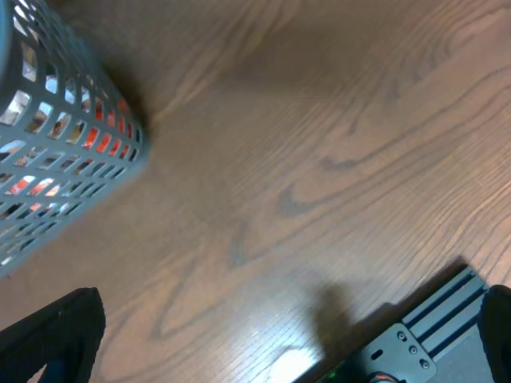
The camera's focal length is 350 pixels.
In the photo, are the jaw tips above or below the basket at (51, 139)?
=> below
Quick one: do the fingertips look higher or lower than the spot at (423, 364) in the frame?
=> higher
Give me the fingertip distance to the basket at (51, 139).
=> 290 mm
